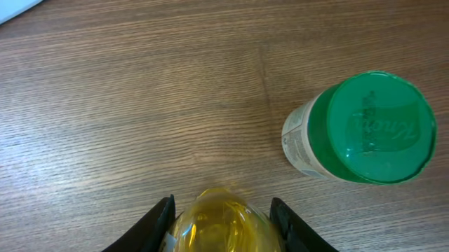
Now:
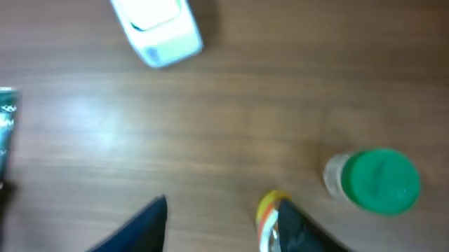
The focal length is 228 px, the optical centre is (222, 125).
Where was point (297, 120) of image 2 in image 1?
[226, 72]
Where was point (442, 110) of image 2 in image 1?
[405, 23]
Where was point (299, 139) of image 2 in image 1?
[236, 100]
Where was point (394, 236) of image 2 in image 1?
[390, 202]
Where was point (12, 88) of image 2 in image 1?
out of view
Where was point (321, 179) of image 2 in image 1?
[280, 151]
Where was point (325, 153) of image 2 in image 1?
[277, 112]
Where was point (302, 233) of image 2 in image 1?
on the gripper
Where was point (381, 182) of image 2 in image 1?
[376, 127]
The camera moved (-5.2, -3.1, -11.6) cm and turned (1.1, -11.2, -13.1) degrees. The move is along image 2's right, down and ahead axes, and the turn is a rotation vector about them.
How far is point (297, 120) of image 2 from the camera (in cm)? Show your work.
Same point in image 1: (226, 72)
Lens distortion: small
With the camera's turn undone = (226, 72) rotated by (-1.1, 11.2, 13.1) degrees = (283, 83)
Parallax in y = 83 - 120 = -37 px
Pixels from centre = 83 - 125 = -42 px
Depth = (focal length * move down - pixels from centre * move ahead) / parallax = (228 * (-3.1) - (-42) * (-11.6)) / (-37) = (-706.8 - 487.2) / (-37) = -1194 / (-37) = 32.3 cm
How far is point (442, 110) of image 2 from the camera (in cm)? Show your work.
Same point in image 1: (405, 23)
Lens distortion: small
With the camera's turn undone = (405, 23) rotated by (-1.1, 11.2, 13.1) degrees = (515, 65)
Parallax in x = 515 - 442 = 73 px
Pixels from centre = 515 - 222 = 293 px
Depth = (focal length * move right - pixels from centre * move ahead) / parallax = (228 * (-5.2) - 293 * (-11.6)) / 73 = (-1185.6 - (-3398.8)) / 73 = 2213.2 / 73 = 30.3 cm
